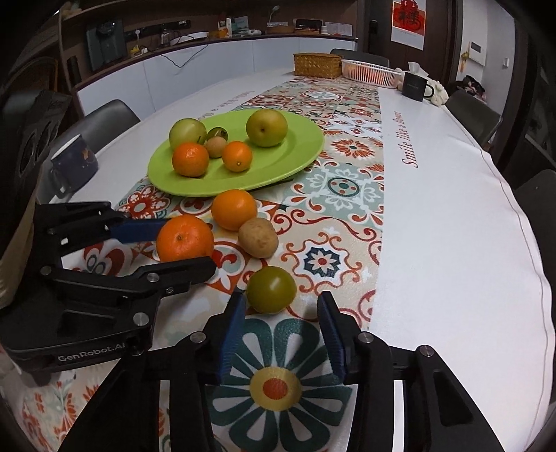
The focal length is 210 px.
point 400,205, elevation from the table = 0mm
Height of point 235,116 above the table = 18mm
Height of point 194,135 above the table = 34mm
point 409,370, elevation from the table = 49mm
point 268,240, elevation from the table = 20mm
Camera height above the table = 131mm
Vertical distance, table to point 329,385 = 0mm
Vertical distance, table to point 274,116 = 46mm
